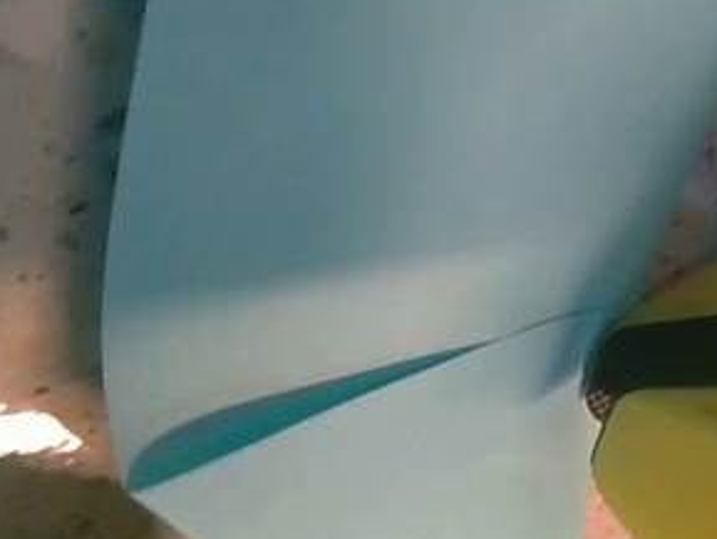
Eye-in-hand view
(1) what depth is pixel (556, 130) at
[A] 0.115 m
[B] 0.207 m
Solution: A
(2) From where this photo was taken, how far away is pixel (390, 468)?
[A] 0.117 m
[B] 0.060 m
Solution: A
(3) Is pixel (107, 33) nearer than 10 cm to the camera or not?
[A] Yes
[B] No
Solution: A
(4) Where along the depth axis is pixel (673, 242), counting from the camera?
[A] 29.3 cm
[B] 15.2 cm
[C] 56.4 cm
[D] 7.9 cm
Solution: B
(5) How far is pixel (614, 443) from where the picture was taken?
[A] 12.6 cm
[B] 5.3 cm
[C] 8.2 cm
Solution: A
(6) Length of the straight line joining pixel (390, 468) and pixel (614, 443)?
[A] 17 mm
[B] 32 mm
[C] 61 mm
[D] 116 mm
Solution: B
